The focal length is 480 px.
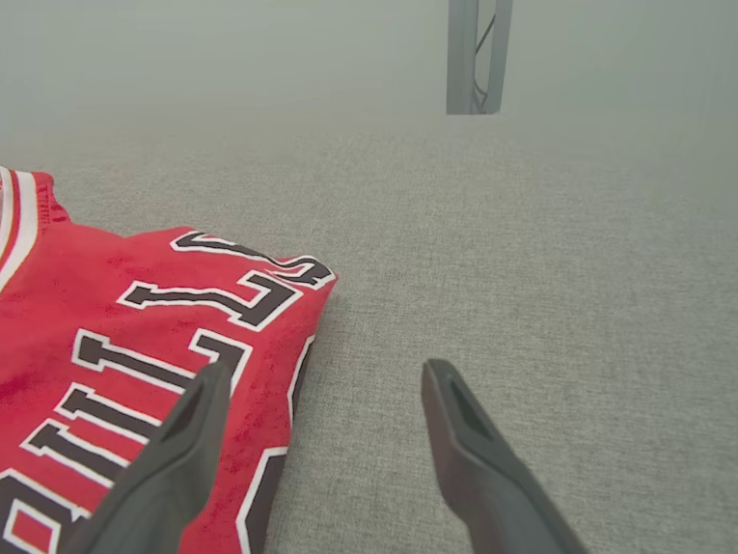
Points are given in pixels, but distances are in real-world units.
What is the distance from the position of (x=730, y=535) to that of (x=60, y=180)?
448 millimetres

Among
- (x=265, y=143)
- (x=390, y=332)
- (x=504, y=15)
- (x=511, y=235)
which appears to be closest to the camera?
(x=390, y=332)

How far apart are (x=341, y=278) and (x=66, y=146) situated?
35.4cm

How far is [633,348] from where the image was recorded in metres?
0.191

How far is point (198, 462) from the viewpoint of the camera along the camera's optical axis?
7.8 cm

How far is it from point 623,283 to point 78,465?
22.3cm

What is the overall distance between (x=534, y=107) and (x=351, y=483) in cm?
60.7

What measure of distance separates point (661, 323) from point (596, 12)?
508mm

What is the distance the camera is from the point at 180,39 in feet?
2.149

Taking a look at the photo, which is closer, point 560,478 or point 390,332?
point 560,478

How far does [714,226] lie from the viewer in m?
0.246

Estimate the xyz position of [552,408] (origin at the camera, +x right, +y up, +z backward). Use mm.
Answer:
(66, -48, -174)

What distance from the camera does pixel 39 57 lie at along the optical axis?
27.23 inches

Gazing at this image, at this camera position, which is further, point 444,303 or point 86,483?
point 444,303

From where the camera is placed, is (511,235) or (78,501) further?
(511,235)

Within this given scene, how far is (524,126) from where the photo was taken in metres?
0.356

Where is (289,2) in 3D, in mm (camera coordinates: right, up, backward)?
(-100, 336, -616)

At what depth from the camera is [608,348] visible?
192 mm

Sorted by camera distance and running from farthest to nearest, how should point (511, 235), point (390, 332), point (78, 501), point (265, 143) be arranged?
point (265, 143), point (511, 235), point (390, 332), point (78, 501)

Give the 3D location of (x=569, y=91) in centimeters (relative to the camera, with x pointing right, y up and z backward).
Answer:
(24.3, 22.5, -63.6)

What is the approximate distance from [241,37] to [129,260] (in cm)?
56.0

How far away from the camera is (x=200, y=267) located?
178 mm

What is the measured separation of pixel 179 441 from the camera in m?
0.078
